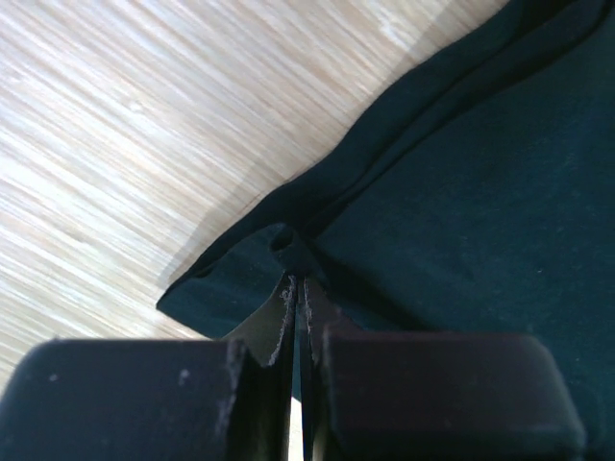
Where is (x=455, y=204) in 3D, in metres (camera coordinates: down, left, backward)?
(-0.012, -0.063, -0.162)

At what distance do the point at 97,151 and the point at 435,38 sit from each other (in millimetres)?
150

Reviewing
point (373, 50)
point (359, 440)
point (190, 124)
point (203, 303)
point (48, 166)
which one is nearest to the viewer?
point (359, 440)

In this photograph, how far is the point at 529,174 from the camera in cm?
15.1

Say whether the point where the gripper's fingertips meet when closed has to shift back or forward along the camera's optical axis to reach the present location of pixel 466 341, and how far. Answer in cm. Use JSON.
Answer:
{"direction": "back", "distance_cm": 11.5}

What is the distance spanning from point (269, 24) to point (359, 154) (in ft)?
0.193

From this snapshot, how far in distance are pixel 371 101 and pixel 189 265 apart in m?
0.126

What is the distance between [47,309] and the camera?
24.2 cm

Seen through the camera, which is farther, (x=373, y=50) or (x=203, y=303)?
(x=203, y=303)

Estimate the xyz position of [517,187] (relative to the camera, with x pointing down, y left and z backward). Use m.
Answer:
(-0.019, -0.087, -0.156)

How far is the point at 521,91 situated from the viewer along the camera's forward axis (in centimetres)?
13.4

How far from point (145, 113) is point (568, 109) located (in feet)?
0.539

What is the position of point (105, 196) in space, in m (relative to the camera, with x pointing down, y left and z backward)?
(-0.018, 0.100, -0.185)

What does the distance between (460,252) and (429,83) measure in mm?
79

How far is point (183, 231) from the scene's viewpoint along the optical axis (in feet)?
0.626

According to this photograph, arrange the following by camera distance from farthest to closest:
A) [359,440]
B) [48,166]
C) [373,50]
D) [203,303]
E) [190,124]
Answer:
1. [203,303]
2. [48,166]
3. [190,124]
4. [373,50]
5. [359,440]

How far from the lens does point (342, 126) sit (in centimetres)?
15.0

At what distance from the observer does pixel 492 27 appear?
4.88 inches

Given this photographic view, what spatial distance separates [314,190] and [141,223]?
92 millimetres

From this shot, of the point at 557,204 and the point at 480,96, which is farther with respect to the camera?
the point at 557,204

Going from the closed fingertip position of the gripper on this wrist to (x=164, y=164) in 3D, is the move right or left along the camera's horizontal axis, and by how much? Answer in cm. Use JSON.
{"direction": "left", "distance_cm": 6.2}

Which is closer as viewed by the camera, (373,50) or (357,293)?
(373,50)

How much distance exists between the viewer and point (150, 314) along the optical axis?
0.754ft

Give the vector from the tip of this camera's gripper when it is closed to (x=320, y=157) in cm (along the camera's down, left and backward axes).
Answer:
(-5.0, -0.8, -0.9)

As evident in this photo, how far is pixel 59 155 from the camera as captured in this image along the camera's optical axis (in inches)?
6.89

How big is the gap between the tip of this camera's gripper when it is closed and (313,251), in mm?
35

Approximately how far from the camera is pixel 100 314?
0.237 m
